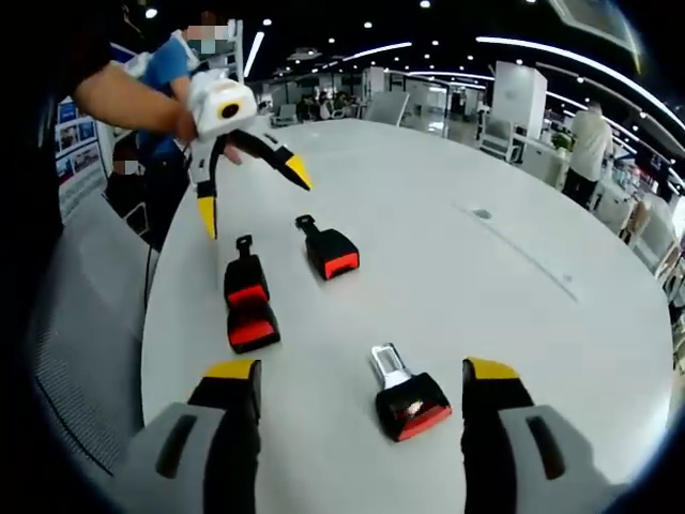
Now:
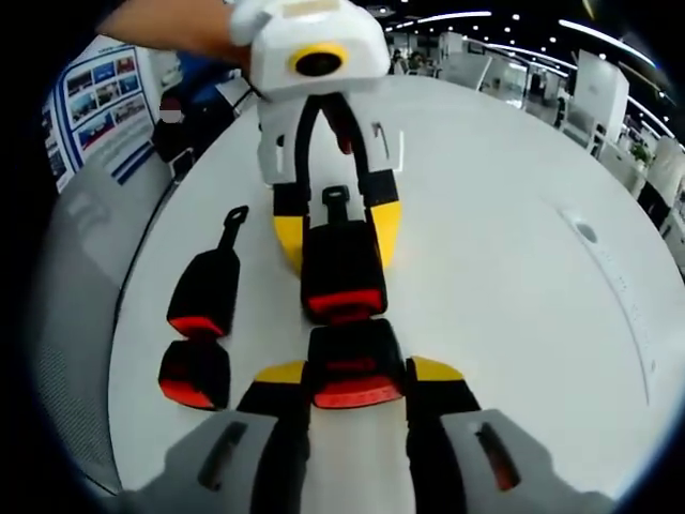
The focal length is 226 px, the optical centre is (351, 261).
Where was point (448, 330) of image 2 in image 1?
[392, 269]
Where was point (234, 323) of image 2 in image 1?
[268, 294]
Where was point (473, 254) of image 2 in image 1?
[397, 235]
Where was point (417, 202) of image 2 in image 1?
[359, 216]
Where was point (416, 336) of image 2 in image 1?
[376, 274]
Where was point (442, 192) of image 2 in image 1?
[373, 208]
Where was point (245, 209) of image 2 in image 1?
[247, 234]
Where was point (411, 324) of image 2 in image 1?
[371, 270]
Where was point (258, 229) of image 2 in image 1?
[263, 244]
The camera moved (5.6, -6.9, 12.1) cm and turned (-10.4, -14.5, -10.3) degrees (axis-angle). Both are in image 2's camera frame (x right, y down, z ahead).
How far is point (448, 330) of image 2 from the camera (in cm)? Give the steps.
In image 1: (392, 269)
Lens distortion: too large to triangulate
Estimated depth ≈ 13.4 cm
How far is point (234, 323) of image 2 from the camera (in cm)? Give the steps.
In image 1: (268, 294)
Lens distortion: too large to triangulate
Estimated depth ≈ 15.1 cm
